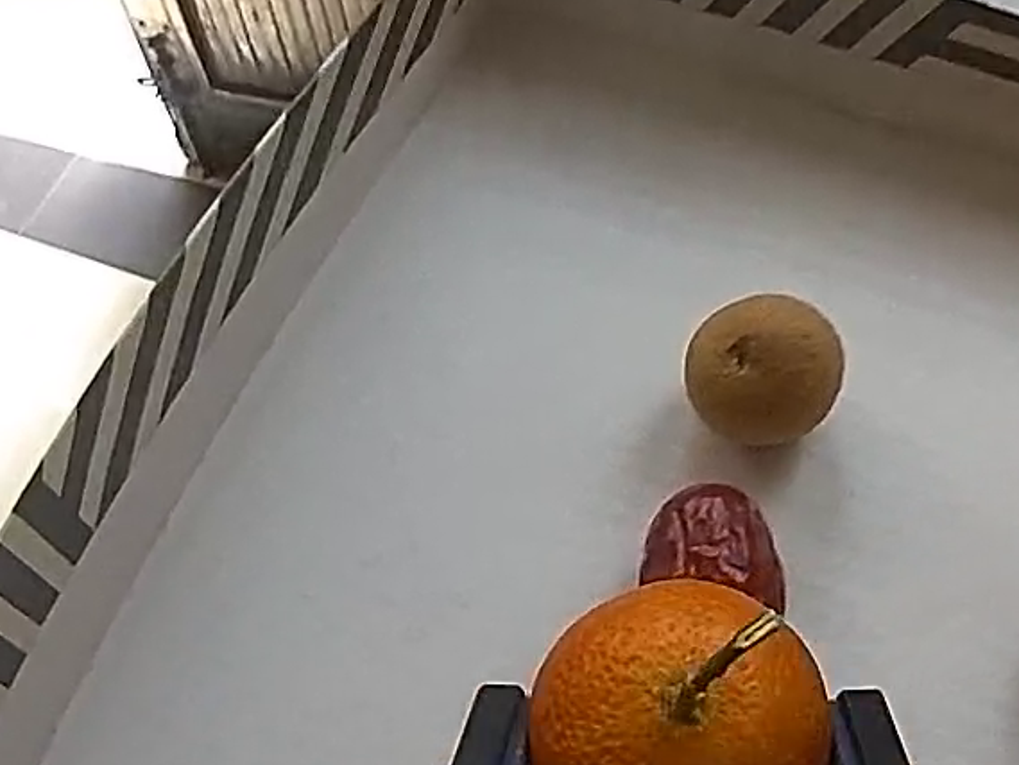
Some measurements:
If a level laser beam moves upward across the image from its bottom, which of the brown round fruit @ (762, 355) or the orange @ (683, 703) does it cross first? the orange
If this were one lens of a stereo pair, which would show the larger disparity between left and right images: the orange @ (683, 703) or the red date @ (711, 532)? the orange
